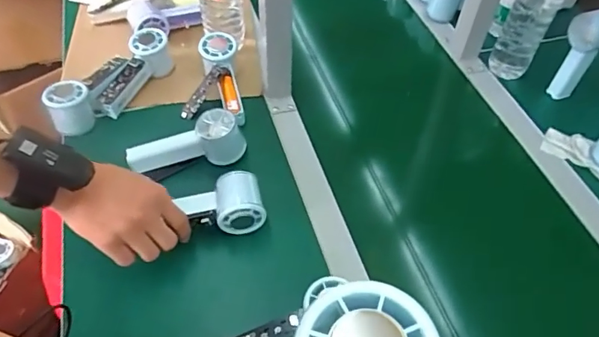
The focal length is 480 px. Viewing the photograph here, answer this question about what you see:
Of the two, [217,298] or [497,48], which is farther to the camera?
[497,48]

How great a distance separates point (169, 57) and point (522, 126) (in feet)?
1.86

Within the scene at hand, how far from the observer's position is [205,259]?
1.966 ft

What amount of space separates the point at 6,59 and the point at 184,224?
0.99 metres

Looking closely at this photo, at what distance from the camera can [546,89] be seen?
773 millimetres

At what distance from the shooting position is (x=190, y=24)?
2.640ft

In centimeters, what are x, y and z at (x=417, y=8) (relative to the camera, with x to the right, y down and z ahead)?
(23.2, -31.3, 92.0)

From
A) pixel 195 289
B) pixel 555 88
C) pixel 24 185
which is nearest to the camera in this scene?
pixel 24 185

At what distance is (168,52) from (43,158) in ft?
1.24

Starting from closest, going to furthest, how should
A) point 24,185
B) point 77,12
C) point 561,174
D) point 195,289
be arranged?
point 24,185
point 195,289
point 561,174
point 77,12

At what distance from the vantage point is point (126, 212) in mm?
496

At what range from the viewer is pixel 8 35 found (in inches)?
47.96

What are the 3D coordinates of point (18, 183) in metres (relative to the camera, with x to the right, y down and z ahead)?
(-0.256, 0.014, 0.442)

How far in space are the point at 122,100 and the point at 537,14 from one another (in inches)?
24.63

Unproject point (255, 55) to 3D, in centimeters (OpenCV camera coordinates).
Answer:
(-7.6, -19.3, 81.3)

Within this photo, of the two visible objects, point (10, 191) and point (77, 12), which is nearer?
point (10, 191)

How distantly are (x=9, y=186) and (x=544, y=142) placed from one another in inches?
26.94

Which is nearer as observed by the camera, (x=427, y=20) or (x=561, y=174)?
(x=561, y=174)

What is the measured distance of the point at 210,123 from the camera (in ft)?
2.08

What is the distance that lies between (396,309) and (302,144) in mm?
512

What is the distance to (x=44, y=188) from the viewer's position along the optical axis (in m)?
0.45

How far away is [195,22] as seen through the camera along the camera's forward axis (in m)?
0.82

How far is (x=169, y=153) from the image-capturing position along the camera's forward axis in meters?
0.63
